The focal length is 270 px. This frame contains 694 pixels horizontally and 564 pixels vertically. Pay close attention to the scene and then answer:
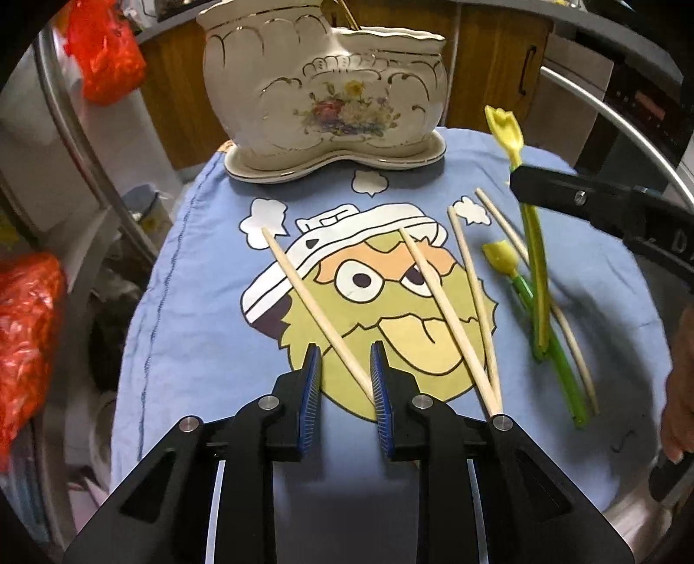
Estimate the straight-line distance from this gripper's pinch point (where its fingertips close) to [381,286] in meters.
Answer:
0.044

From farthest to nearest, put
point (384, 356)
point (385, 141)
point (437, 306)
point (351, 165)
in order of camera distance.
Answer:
point (351, 165) → point (385, 141) → point (437, 306) → point (384, 356)

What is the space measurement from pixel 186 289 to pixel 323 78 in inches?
6.14

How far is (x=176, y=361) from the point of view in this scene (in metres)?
0.124

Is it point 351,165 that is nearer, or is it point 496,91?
point 351,165

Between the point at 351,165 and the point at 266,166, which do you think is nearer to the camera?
the point at 266,166

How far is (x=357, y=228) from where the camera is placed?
172 millimetres

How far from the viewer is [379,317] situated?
0.139 metres

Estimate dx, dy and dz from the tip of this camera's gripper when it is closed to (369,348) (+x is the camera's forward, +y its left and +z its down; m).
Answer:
(0.000, -0.011, -0.004)

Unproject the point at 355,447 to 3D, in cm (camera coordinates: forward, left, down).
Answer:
(10.5, -0.4, 7.3)

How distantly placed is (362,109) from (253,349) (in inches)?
6.25

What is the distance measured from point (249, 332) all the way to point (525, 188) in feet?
0.512

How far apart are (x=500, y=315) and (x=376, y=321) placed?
0.074 metres

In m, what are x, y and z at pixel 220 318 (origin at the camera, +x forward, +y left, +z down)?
(0.139, 0.072, 0.018)

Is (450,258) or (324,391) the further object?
(450,258)

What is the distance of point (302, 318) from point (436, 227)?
4.24 inches

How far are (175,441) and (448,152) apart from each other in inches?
10.92

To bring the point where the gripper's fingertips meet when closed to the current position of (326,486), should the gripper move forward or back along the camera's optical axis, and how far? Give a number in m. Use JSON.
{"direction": "back", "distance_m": 0.035}

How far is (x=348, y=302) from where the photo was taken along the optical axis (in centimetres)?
14.4

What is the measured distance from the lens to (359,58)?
119mm

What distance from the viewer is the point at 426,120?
15.4 centimetres

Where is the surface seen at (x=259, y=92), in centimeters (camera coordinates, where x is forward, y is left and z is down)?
(11.8, 5.1, -11.2)

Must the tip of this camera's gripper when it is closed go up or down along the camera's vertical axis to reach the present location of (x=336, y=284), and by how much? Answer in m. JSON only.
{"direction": "up", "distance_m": 0.036}

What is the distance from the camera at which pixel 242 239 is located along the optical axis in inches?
6.69

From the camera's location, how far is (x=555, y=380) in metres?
0.114

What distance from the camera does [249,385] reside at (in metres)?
0.121

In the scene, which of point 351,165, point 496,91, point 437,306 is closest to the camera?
point 437,306
